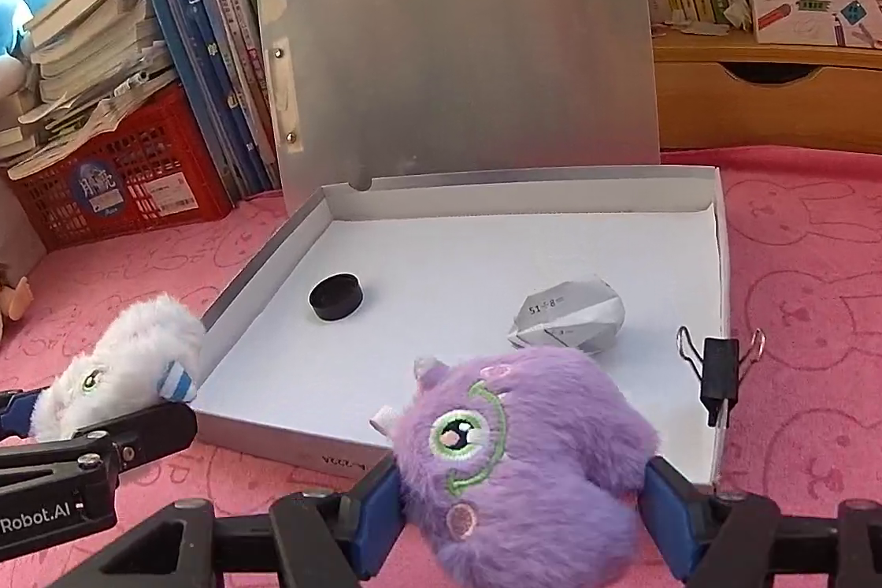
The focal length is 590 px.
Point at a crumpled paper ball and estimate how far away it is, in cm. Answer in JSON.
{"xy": [568, 321], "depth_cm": 27.2}
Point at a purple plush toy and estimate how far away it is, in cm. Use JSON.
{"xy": [524, 463], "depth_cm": 12.0}
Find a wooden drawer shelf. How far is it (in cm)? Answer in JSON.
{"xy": [783, 92], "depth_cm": 37.3}
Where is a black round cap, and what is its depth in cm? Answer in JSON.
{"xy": [336, 297], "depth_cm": 35.0}
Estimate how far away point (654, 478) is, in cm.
11.7
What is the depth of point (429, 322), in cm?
33.3
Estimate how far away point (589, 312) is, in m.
0.27
